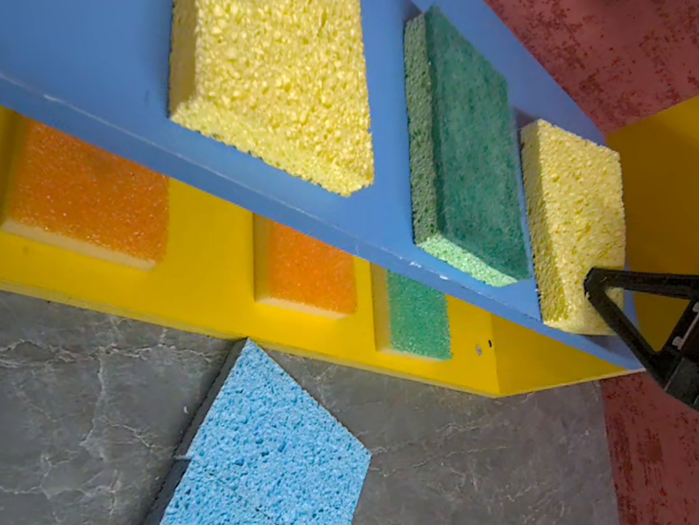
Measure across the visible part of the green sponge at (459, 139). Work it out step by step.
Actual size: about 12.1 cm
Edges: (446, 18), (475, 277)
Size in the image = sqrt((475 - 446)^2 + (277 - 18)^2) = 261 px
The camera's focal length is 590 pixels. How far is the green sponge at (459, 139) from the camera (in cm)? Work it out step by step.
Distance = focal length * actual size / size in the image = 590 * 12.1 / 261 = 27.4 cm
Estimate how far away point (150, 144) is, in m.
0.170
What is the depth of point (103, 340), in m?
0.294
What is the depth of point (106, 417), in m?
0.286
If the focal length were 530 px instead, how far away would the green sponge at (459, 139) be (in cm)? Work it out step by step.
Distance = focal length * actual size / size in the image = 530 * 12.1 / 261 = 24.6 cm
